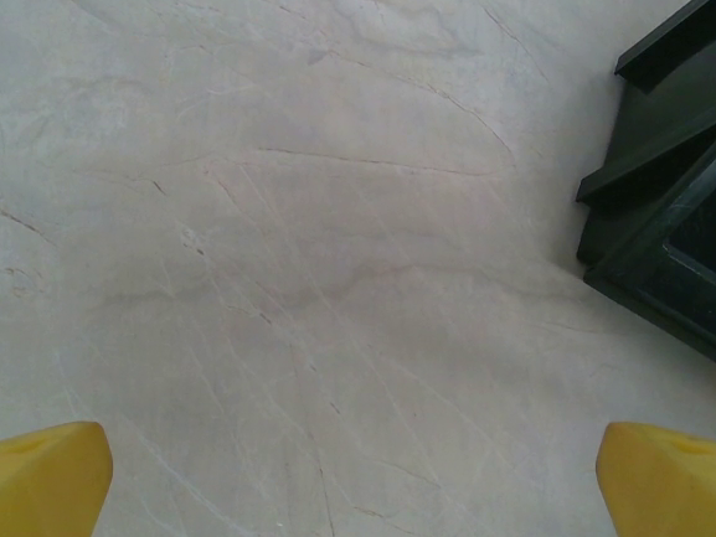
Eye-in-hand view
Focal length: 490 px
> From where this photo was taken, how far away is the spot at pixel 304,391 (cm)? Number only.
16.6
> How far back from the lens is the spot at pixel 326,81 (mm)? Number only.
204
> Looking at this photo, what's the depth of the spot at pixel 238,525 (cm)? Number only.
14.8
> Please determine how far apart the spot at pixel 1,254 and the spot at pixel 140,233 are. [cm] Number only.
4.0
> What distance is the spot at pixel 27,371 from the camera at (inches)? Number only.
5.5
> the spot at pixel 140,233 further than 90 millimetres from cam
yes
